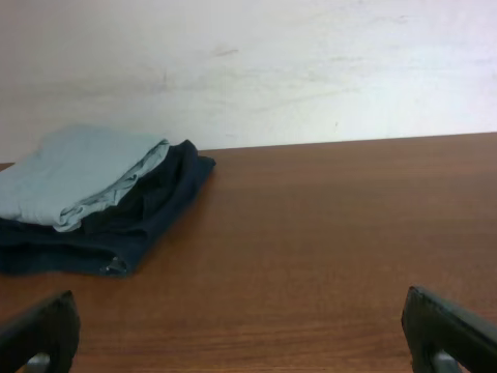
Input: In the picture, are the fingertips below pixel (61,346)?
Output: no
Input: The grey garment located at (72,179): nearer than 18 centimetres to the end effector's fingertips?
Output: no
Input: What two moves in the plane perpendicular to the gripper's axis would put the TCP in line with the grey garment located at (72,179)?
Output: left by 21.0 centimetres and down by 10.2 centimetres
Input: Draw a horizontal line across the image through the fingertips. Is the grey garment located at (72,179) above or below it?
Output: above
